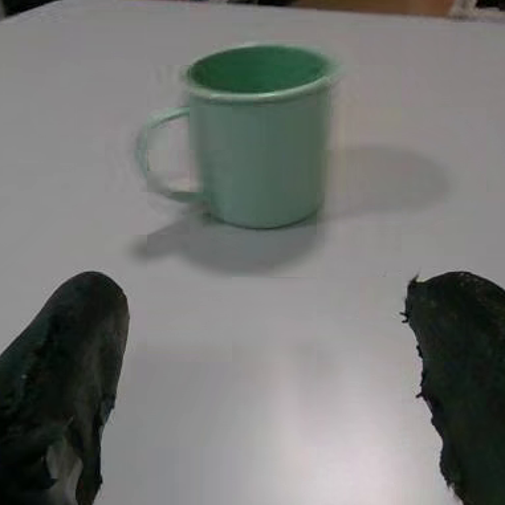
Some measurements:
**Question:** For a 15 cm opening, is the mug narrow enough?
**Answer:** Yep.

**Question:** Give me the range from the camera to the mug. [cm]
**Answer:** 26.4

